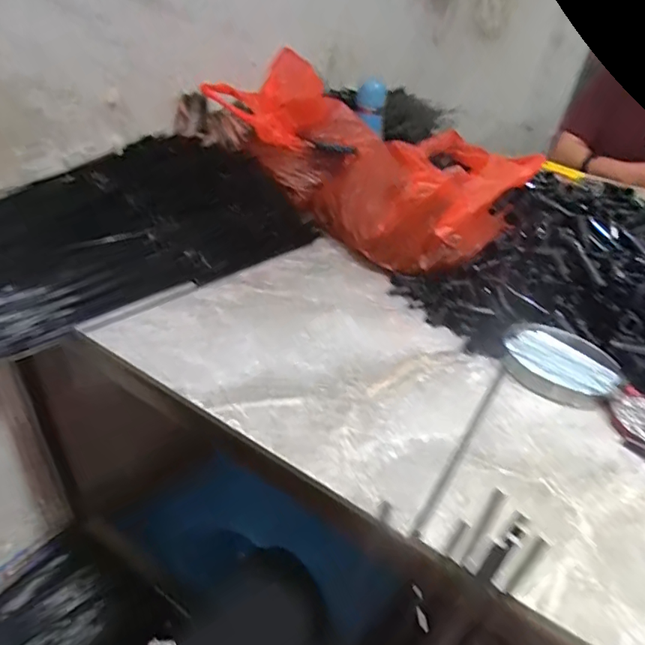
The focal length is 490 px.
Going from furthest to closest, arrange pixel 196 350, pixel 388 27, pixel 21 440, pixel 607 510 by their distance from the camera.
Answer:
pixel 388 27, pixel 21 440, pixel 196 350, pixel 607 510

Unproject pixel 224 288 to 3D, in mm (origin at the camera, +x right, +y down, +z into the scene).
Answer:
(-135, -47, 672)

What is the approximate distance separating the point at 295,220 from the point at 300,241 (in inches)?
1.37

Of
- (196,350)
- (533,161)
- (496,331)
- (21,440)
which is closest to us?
(196,350)

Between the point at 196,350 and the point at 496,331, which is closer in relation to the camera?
the point at 196,350

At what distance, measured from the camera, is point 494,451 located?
481mm

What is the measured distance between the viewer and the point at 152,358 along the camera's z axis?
54.0 centimetres

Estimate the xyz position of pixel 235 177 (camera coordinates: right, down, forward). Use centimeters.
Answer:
(-13.6, -22.8, 76.7)

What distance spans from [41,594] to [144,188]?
0.761 metres

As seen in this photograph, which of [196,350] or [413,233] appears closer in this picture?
[196,350]

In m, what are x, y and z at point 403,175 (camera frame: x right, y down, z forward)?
(0.126, -0.228, 0.757)

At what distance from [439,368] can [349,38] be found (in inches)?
35.16

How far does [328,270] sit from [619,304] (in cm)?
39.1

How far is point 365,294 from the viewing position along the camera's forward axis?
692 millimetres

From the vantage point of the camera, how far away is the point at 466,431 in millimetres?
500

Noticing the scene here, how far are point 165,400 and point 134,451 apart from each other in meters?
0.459

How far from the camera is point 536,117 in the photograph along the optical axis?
1.768 meters

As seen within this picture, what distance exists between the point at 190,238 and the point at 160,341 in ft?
0.584

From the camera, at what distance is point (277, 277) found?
0.706 metres

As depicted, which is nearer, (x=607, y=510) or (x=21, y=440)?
(x=607, y=510)

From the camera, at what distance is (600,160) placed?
126.8 cm

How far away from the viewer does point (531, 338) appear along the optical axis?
0.607 metres

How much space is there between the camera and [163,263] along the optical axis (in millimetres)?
647
